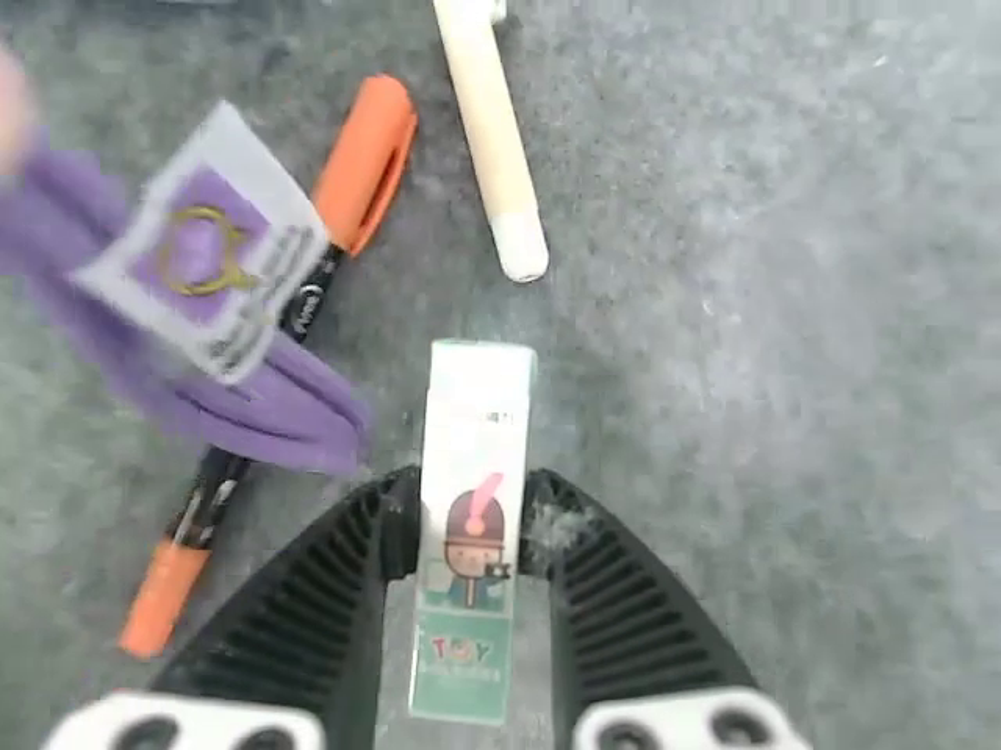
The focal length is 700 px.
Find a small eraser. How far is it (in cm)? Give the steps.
Position in the image: (477, 413)
Endpoints: (454, 721), (483, 343)
Span in the image = √((483 − 454)² + (721 − 343)²) = 379 px
Real span ≈ 6.8 cm
Distance = focal length × real span / span in the image = 700 × 6.8 / 379 = 12.6 cm
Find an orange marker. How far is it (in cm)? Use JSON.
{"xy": [352, 174], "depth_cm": 16.3}
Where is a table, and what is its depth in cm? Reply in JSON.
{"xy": [782, 313], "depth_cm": 18.0}
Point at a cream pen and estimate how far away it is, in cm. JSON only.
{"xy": [488, 132], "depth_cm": 17.2}
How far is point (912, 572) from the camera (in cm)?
17.3
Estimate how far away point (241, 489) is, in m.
0.17
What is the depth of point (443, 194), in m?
0.18
